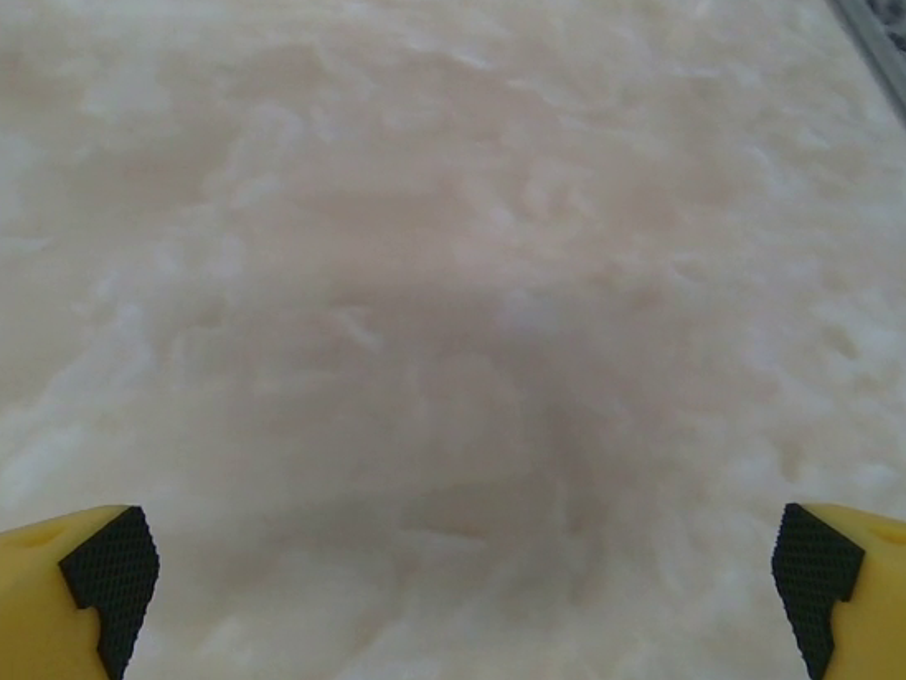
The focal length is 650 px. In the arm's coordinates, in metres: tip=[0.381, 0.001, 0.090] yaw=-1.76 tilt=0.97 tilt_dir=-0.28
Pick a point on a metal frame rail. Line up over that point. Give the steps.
Metal frame rail: at (893, 55)
Where the gripper would land: (423, 588)
Offset right in the image ~ 0.221 m
Offset up in the image ~ 0.234 m
Image right, in the arm's axes = (cos(yaw), sin(yaw)) = (cos(-1.76), sin(-1.76)) = (-0.188, -0.982)
Image up, in the arm's axes = (-sin(yaw), cos(yaw)) = (0.982, -0.188)
Move = offset right * image right + offset up * image up = 0.221 * (-0.188, -0.982) + 0.234 * (0.982, -0.188) = (0.188, -0.261) m
Goal = tip + move = (0.381, 0.001) + (0.188, -0.261) = (0.569, -0.260) m
Distance to move = sqrt(0.188**2 + (-0.261)**2) = 0.322 m
Lined up before the move (within 0.02 m)? 0.322 >= 0.02, so no
